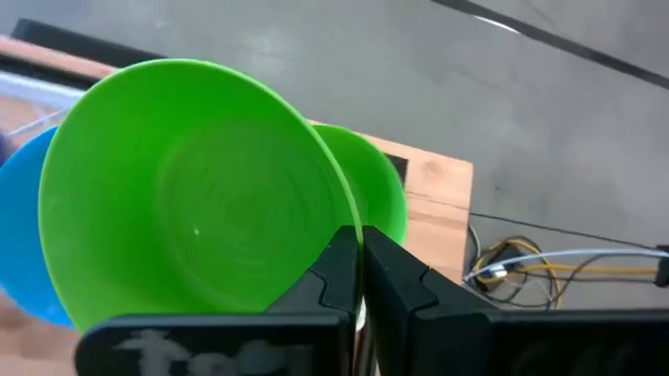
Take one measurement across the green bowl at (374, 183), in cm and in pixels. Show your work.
True span: about 9.0 cm
Opposite edges: (345, 128), (402, 242)
Apparent span = sqrt((402 - 345)^2 + (242 - 128)^2) = 127 px
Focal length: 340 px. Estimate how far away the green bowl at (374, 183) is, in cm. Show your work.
Depth = focal length * true span / apparent span = 340 * 9.0 / 127 = 24.1 cm
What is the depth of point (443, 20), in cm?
157.4
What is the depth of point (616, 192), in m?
1.680
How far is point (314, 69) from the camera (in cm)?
136.5
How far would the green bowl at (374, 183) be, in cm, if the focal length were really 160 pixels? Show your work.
Depth = focal length * true span / apparent span = 160 * 9.0 / 127 = 11.3 cm
